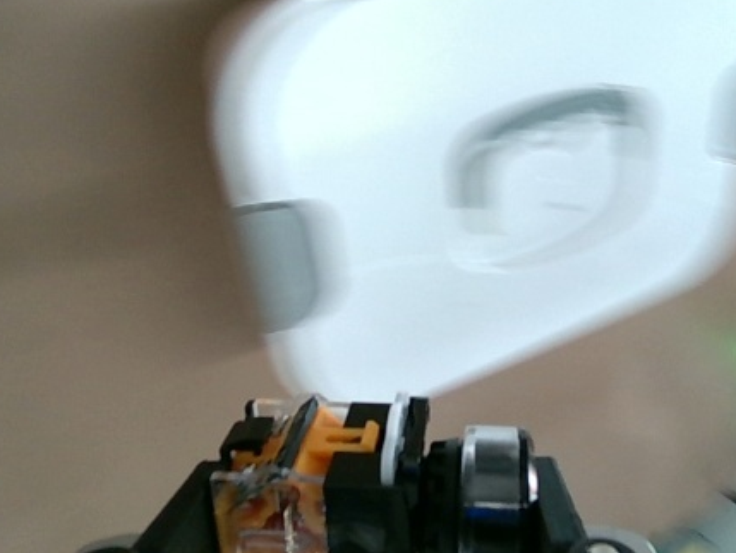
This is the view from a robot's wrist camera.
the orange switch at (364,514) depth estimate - 0.126 m
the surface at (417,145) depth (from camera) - 0.313 m
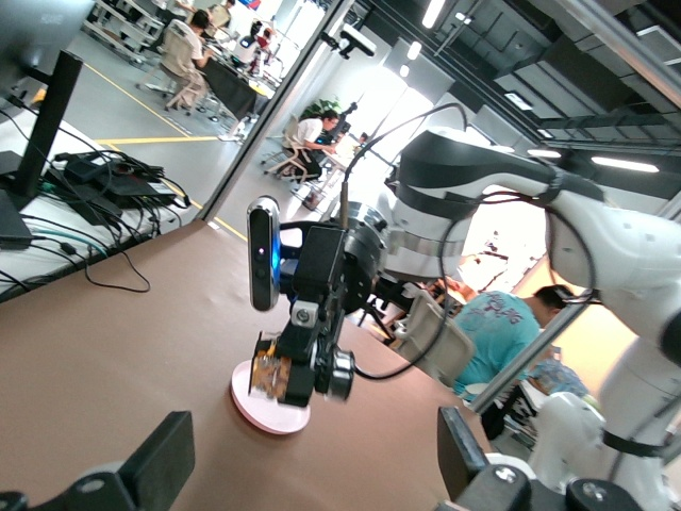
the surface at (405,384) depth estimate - 1.361 m
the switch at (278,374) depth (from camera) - 0.435 m
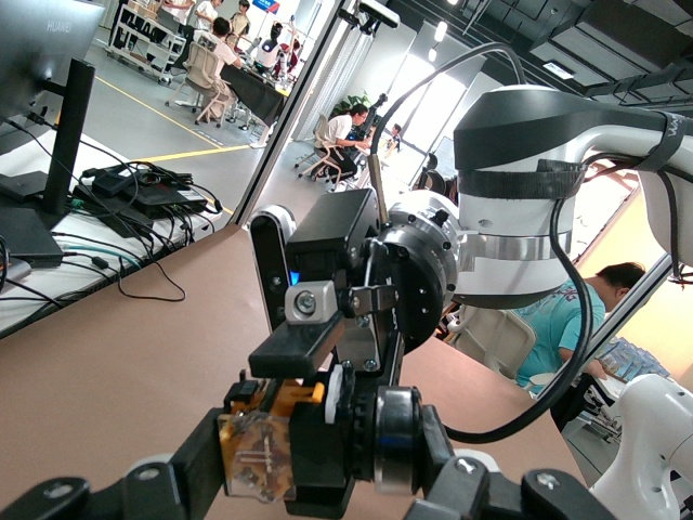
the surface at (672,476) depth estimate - 0.714 m
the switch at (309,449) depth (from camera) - 0.124 m
